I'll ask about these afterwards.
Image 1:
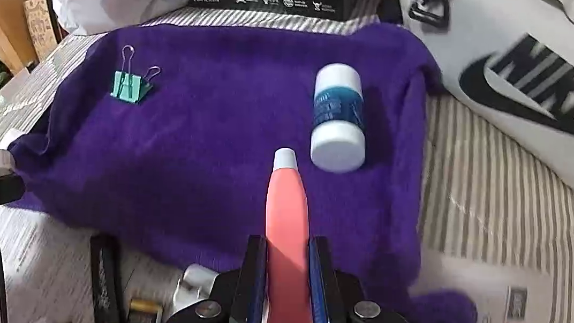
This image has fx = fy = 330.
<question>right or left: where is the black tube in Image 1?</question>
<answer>left</answer>
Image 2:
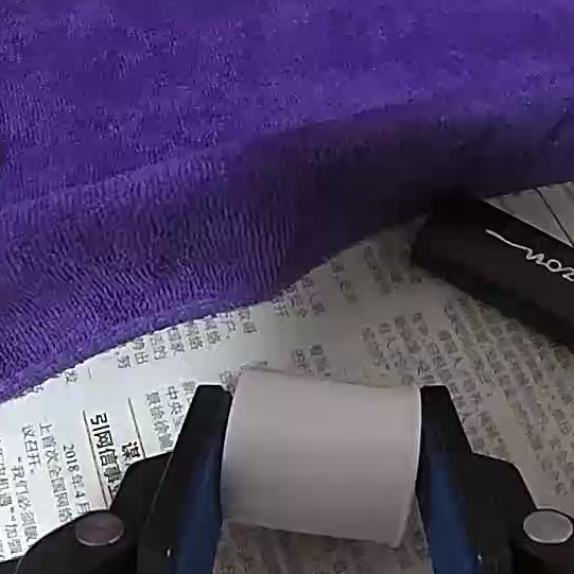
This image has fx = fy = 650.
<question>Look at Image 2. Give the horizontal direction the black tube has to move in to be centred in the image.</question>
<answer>left</answer>
